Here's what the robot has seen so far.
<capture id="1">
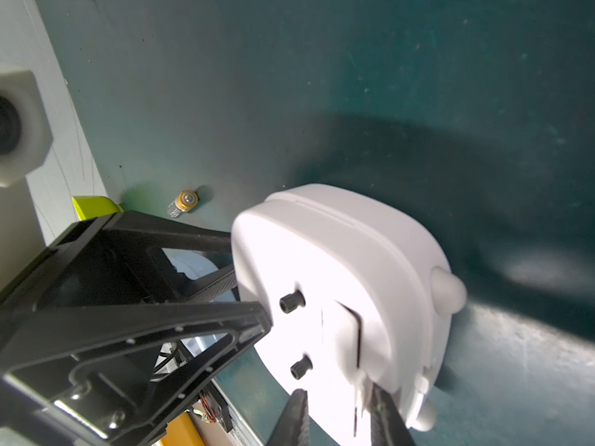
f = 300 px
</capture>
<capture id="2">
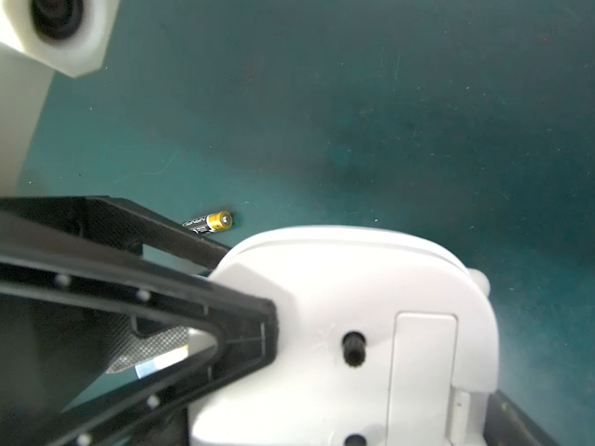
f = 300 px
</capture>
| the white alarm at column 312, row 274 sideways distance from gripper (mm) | left: 5 |
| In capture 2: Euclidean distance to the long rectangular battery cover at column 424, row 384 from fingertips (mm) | 32 |
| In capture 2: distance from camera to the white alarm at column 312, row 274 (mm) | 78 |
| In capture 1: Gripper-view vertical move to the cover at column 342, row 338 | up |
